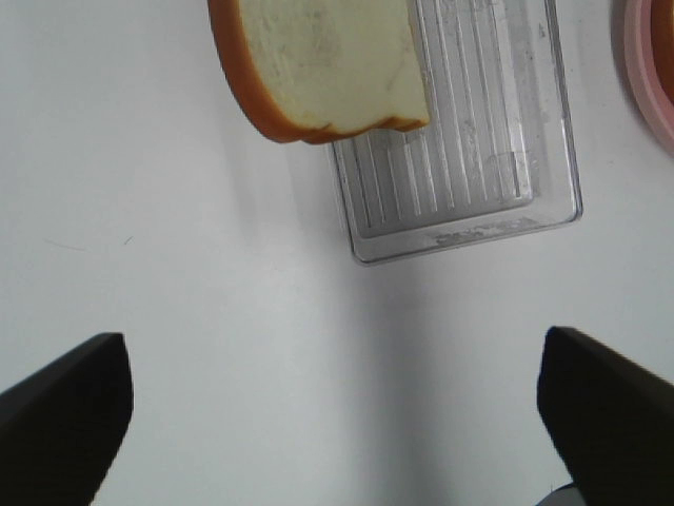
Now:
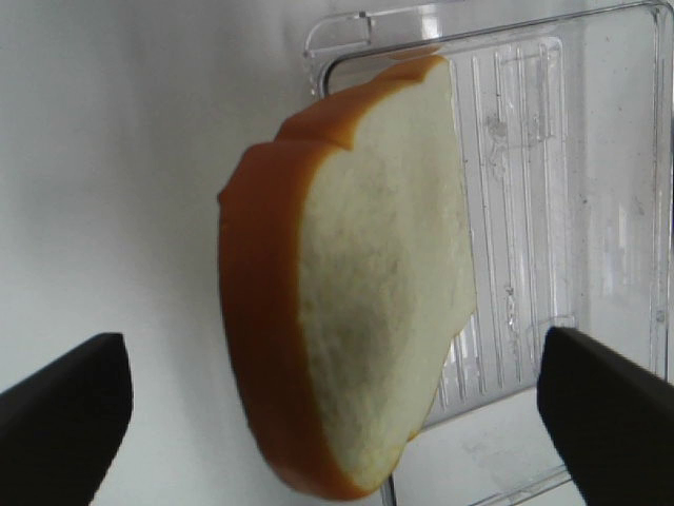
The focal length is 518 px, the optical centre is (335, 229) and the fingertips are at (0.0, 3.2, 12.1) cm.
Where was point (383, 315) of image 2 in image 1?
[303, 34]
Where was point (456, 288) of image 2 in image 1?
[395, 81]
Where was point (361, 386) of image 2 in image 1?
[281, 53]
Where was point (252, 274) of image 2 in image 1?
out of view
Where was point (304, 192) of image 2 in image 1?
out of view
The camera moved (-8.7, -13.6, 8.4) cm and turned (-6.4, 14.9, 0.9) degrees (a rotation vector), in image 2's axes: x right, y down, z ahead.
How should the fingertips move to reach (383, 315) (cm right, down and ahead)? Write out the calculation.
Same point in image 1: (303, 34)
Lens distortion: small
With the camera's turn undone = (303, 34) rotated by (6.4, -14.9, -0.9) degrees = (153, -47)
Parallax in y = -47 − 315 = -362 px
Pixels from centre = -47 − 229 = -276 px
Depth = (focal length × move down − pixels from centre × move ahead) / parallax = (518 × (-13.6) − (-276) × 8.4) / (-362) = (-7044.8 − (-2318.4)) / (-362) = -4726.4 / (-362) = 13.1 cm
Right of the camera = (x − centre x) × depth / focal length = (383 − 335) × 13.1 / 518 = 1.2 cm
Down from the camera = (y − centre y) × depth / focal length = (315 − 229) × 13.1 / 518 = 2.2 cm
From the fingertips = (right, down, depth) − fingertips = (1.2, 2.2, 13.1) − (0.0, 3.2, 12.1) = (1.2, -1.0, 1.0) cm
Between the fingers? maybe
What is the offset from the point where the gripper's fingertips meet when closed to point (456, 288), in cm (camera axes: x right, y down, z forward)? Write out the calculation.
Same point in image 1: (395, 81)
Lens distortion: small
With the camera's turn undone = (395, 81) rotated by (6.4, -14.9, -0.9) degrees = (256, 15)
Parallax in y = 15 − 288 = -273 px
Pixels from centre = 15 − 229 = -214 px
Depth = (focal length × move down − pixels from centre × move ahead) / parallax = (518 × (-13.6) − (-214) × 8.4) / (-273) = (-7044.8 − (-1797.6)) / (-273) = -5247.2 / (-273) = 19.2 cm
Right of the camera = (x − centre x) × depth / focal length = (456 − 335) × 19.2 / 518 = 4.5 cm
Down from the camera = (y − centre y) × depth / focal length = (288 − 229) × 19.2 / 518 = 2.2 cm
From the fingertips = (right, down, depth) − fingertips = (4.5, 2.2, 19.2) − (0.0, 3.2, 12.1) = (4.5, -1.0, 7.1) cm
Between the fingers? no
